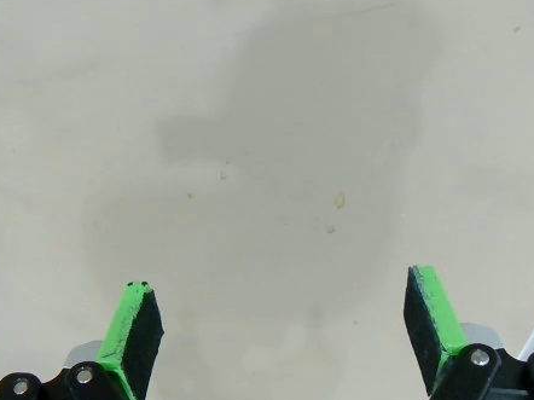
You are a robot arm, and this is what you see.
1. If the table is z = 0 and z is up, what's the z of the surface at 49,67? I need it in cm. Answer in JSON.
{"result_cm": 0.0}
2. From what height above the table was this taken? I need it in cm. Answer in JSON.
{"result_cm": 25.6}
